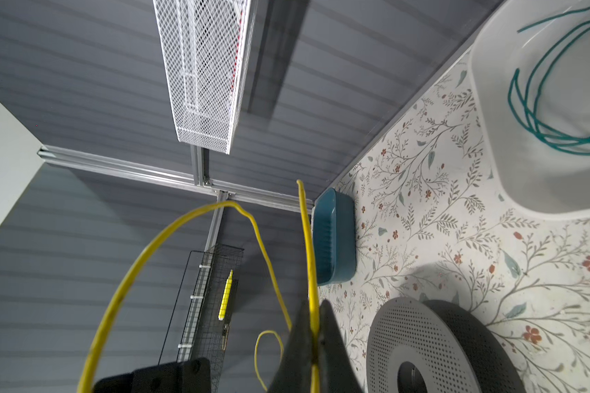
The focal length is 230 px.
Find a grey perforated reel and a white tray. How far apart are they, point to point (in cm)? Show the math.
Grey perforated reel: at (433, 350), depth ≈ 27.1 cm
White tray: at (557, 185), depth ≈ 24.3 cm
Difference across the image ≈ 21.6 cm
Depth difference = 27.1 - 24.3 = 2.8 cm
Straight-line distance = sqrt(difference across the image^2 + depth difference^2) = sqrt(21.6^2 + 2.8^2) = 21.8 cm
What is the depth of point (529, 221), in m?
0.265
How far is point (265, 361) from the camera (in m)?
0.765
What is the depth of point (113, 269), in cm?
71.2
